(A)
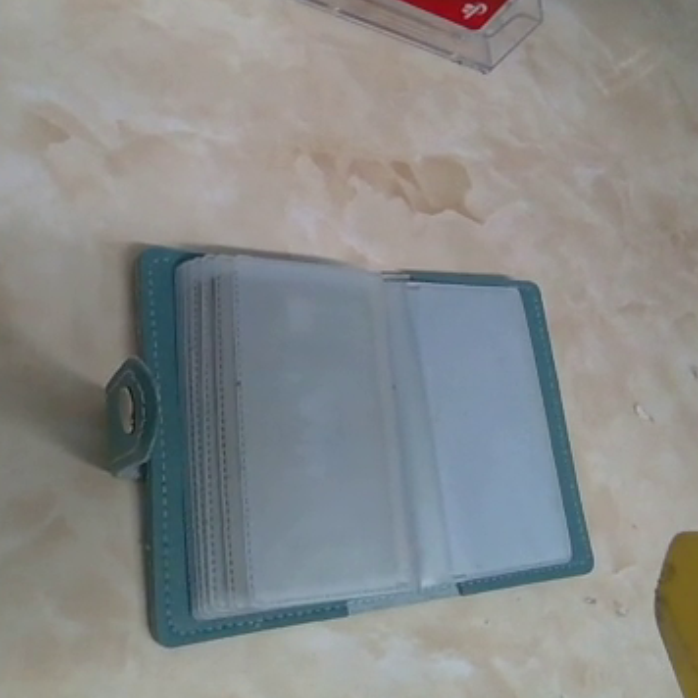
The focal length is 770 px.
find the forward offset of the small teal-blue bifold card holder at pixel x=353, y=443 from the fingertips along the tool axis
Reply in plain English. Roughly 11.3 centimeters ahead of the tips.
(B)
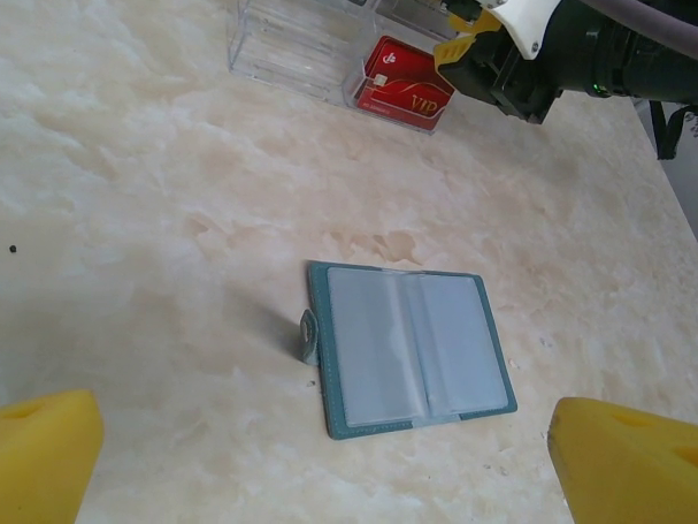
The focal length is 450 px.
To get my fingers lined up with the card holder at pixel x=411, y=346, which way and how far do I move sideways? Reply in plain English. 5.5 centimeters right, more or less.
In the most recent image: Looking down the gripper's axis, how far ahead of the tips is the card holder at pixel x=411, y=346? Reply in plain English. 16.5 centimeters along the approach axis.
